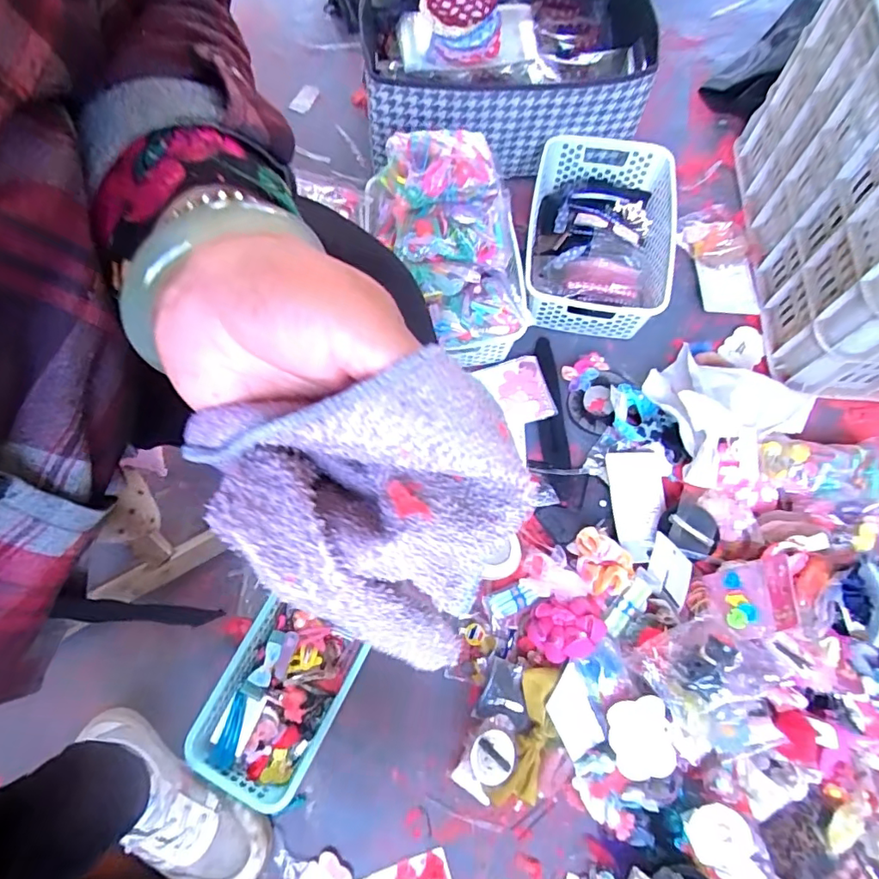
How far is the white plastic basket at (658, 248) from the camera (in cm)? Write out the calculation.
Opposite edges: (600, 137), (600, 338)
Real size: about 29.2 cm
Size in pixels = 338 - 137 = 201 px
Focal length: about 520 px
Depth = focal length * real size / size in pixels = 520 * 29.2 / 201 = 75.5 cm
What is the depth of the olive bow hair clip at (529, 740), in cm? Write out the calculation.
Opposite edges: (546, 666), (506, 804)
Real size: about 15.6 cm
Size in pixels = sqrt((546 - 506)^2 + (804 - 666)^2) = 144 px
Depth = focal length * real size / size in pixels = 520 * 15.6 / 144 = 56.3 cm
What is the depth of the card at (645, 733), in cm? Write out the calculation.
Opposite edges: (627, 700), (646, 781)
Real size: about 8.9 cm
Size in pixels = sqrt((646 - 627)^2 + (781 - 700)^2) = 83 px
Depth = focal length * real size / size in pixels = 520 * 8.9 / 83 = 55.8 cm
